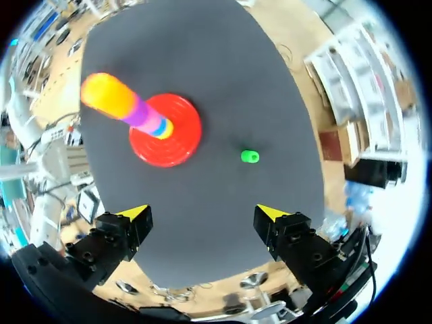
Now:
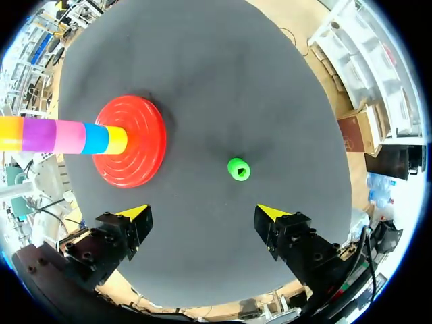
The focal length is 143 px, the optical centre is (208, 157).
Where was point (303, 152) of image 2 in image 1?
[289, 148]
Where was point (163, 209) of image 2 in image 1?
[190, 185]
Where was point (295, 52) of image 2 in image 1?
[290, 76]
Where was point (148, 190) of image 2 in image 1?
[180, 170]
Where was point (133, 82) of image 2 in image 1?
[170, 83]
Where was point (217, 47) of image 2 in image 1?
[237, 68]
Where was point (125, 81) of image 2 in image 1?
[162, 80]
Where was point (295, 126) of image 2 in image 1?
[285, 130]
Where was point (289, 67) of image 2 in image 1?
[285, 89]
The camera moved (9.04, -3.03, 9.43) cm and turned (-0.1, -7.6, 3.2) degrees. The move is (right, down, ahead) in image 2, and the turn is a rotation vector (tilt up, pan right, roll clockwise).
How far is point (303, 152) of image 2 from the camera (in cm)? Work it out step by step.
In image 1: (289, 148)
Lens distortion: too large to triangulate
Estimated depth ≈ 21.3 cm
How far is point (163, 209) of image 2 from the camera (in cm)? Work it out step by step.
In image 1: (190, 185)
Lens distortion: too large to triangulate
Estimated depth ≈ 24.4 cm
